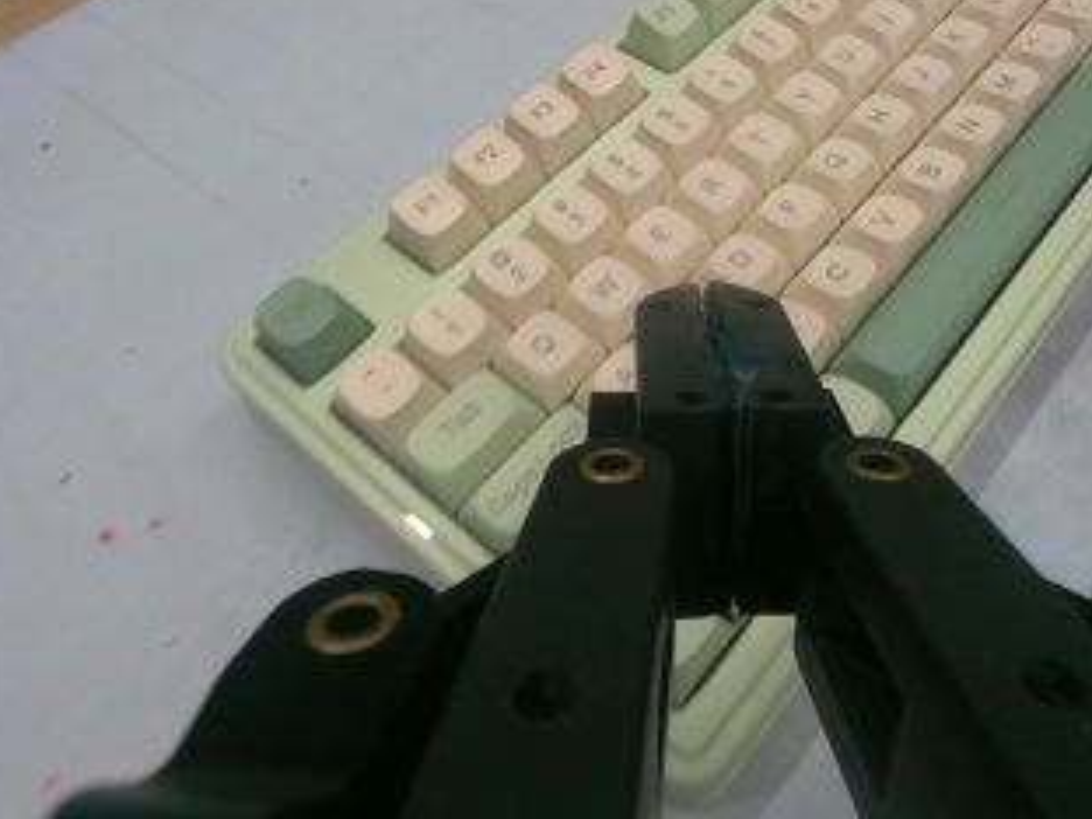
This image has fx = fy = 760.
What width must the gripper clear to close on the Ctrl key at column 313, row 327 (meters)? Roughly 0.019 meters.
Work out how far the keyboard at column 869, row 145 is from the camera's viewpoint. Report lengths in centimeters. Roughly 18.4 centimeters.
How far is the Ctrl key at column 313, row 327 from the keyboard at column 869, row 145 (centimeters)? Roughly 13.5 centimeters.
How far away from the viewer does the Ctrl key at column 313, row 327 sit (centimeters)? Roughly 15.9 centimeters.
